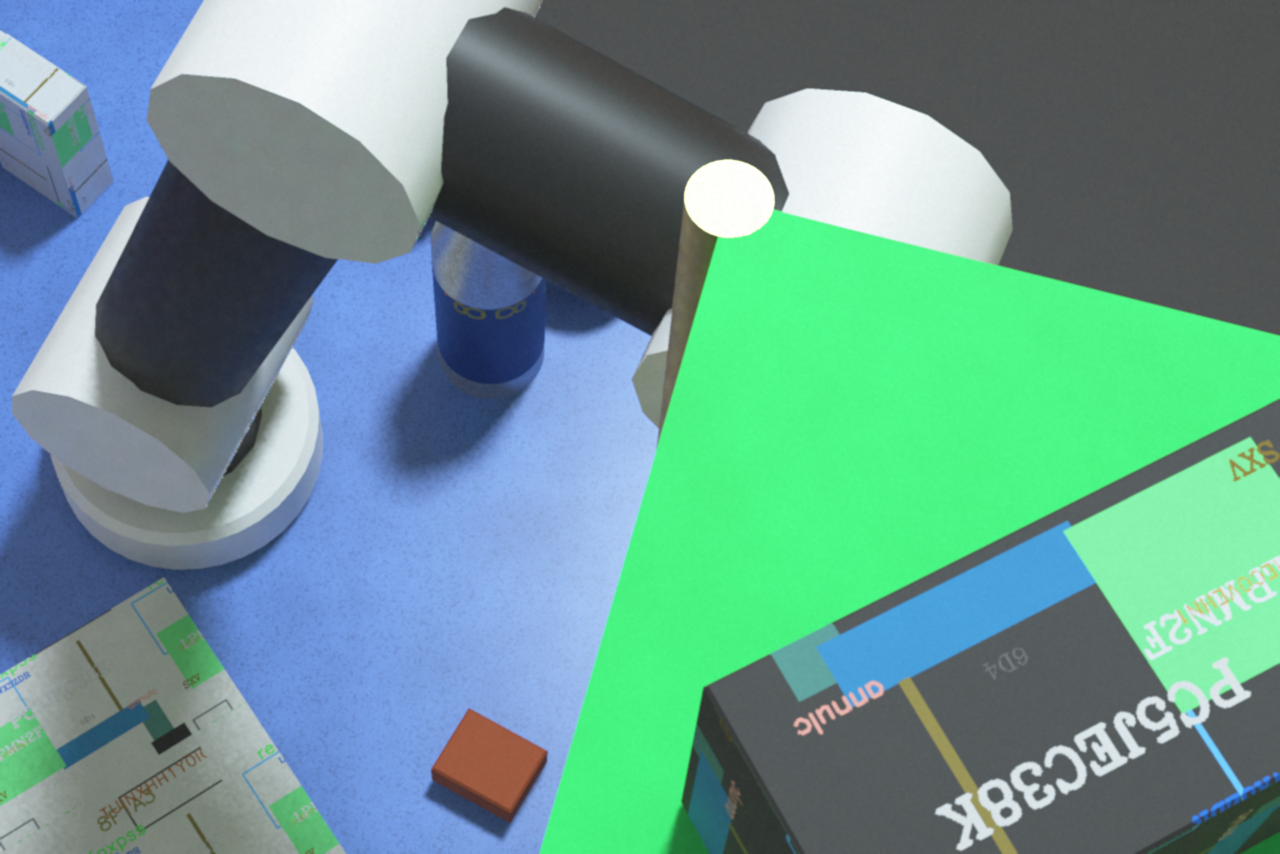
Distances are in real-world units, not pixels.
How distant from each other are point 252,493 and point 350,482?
0.056 m

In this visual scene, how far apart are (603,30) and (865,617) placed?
181.3cm

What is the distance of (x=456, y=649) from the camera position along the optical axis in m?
1.077

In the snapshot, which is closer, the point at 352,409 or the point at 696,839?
the point at 696,839

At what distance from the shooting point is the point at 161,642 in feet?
3.443

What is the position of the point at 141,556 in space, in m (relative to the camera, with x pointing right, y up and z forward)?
(-0.216, -0.056, 1.076)

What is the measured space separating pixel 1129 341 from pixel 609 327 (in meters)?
0.602

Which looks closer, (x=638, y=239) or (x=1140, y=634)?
(x=1140, y=634)

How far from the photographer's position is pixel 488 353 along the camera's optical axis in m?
1.088

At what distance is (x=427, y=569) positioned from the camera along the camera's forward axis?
3.583 feet

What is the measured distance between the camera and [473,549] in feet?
3.599

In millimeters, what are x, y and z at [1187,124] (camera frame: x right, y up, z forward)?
(486, 269, 2204)

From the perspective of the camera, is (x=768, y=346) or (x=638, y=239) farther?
(x=638, y=239)

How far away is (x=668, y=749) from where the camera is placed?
1.686ft

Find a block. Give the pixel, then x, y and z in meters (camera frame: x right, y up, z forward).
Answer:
[489,765], at (-0.063, -0.141, 1.037)

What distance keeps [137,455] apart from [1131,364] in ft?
1.770

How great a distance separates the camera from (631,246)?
2.400ft

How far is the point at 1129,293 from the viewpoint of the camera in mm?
2127
